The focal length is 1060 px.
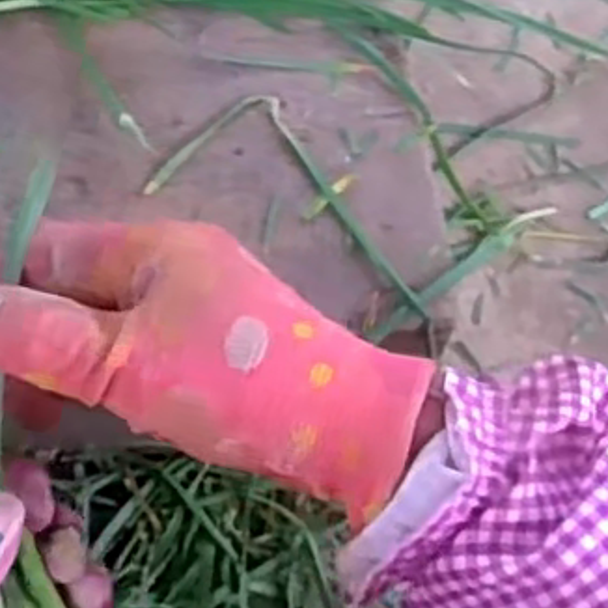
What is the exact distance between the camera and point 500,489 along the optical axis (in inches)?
11.86

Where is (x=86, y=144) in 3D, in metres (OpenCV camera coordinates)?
(-0.117, -0.086, 0.557)

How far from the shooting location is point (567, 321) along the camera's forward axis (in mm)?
780

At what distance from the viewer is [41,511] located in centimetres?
31.8

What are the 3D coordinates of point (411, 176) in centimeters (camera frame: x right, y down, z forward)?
(5.6, -6.8, 56.8)

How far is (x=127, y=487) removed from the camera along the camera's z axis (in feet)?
2.164

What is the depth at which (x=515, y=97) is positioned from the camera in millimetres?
839

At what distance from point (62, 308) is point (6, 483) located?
0.061 meters

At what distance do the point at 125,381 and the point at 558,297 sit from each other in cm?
54.7

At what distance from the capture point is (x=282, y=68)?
0.586 meters

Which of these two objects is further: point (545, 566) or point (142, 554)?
point (142, 554)

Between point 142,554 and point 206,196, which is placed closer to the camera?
point 206,196

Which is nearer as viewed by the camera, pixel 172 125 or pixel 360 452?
pixel 360 452

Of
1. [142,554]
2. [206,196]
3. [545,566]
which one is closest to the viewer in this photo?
[545,566]

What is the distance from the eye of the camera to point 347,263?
0.544m

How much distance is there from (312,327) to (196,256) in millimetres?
39

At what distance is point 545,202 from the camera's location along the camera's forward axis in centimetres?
81.0

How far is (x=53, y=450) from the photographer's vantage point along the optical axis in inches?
26.05

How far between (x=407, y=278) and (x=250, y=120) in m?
0.118

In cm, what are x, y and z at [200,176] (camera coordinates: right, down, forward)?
(-5.4, -6.7, 55.2)

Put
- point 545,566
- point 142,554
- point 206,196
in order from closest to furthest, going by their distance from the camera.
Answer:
point 545,566 → point 206,196 → point 142,554

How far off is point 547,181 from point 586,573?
1.871 ft

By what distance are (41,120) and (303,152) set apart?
0.144 metres
